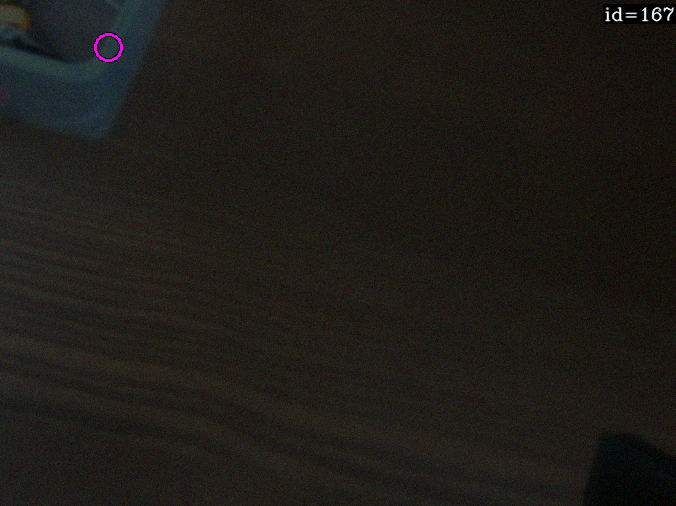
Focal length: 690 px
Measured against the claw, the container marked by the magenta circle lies left.
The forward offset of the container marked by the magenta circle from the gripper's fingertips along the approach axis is 31.0 centimetres.
